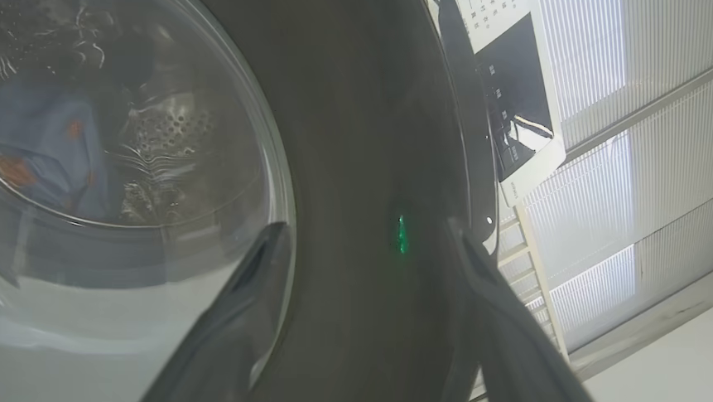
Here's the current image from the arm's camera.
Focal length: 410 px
Q: Let me know the depth of the point at (507,24). Answer in centimeters. Just the number.
A: 32.4
Q: Guess how far the point at (493,25) is from the lens. Answer in centimeters. Just the number.
A: 31.8
Q: what depth is the point at (513,79) at
Answer in centimeters. Just the number.
A: 35.9
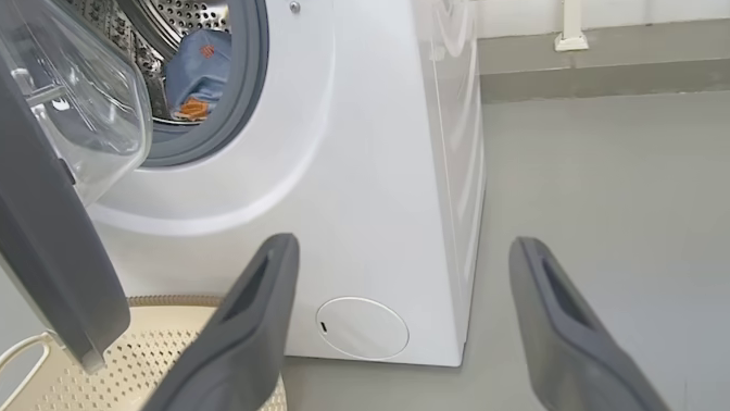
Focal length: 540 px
Q: Let me know the depth of the point at (222,265). Answer in centimeters. Just the number.
A: 58.2
Q: Guess how far the point at (361,132) is from the lens. Answer in centimeters. Just the number.
A: 43.8
Q: what depth is the point at (279,94) at
Answer in centimeters. Just the number.
A: 46.1
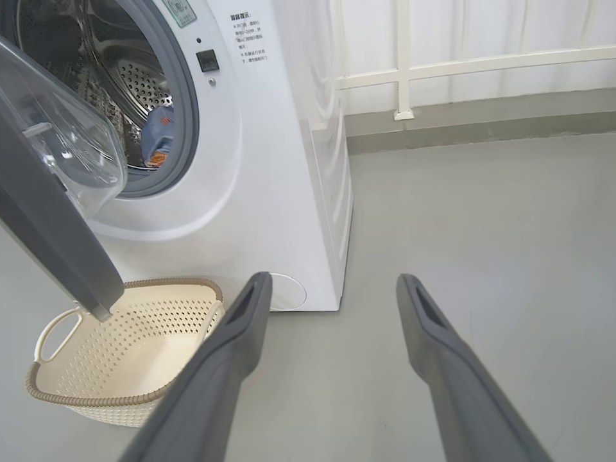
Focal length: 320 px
Q: Let me know the depth of the point at (231,253). Answer in centimeters. Just the number.
A: 51.6
Q: Guess how far the point at (371,91) is from the lens. Answer in centimeters. Just the number.
A: 103.4
Q: what depth is the point at (1,326) at
Answer in centimeters. Just the number.
A: 77.2
